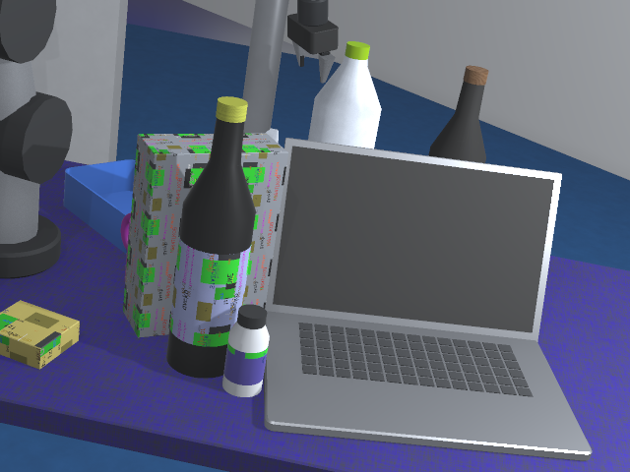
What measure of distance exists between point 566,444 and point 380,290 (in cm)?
29.6

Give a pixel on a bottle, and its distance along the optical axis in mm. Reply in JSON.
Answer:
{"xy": [213, 252], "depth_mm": 989}

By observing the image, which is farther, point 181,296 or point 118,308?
point 118,308

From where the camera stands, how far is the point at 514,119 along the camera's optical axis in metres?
4.830

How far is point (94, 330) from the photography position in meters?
1.105

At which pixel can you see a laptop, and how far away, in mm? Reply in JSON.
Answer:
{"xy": [413, 304], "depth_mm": 1202}

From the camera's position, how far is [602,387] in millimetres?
1165

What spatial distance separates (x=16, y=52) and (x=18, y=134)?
10.3cm

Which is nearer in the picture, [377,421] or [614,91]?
[377,421]

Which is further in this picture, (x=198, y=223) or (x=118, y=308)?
(x=118, y=308)

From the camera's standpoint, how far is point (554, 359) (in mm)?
1210

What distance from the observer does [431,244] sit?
119.7cm

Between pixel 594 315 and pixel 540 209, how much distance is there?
221 millimetres

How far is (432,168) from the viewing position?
1190 mm

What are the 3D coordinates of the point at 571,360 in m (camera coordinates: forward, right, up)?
(1.215, 0.320, -0.156)

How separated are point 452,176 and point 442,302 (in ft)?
0.513

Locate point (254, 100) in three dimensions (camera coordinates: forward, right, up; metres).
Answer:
(1.393, -0.087, 0.194)

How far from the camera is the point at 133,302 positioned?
3.650 ft

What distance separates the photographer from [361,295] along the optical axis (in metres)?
1.194
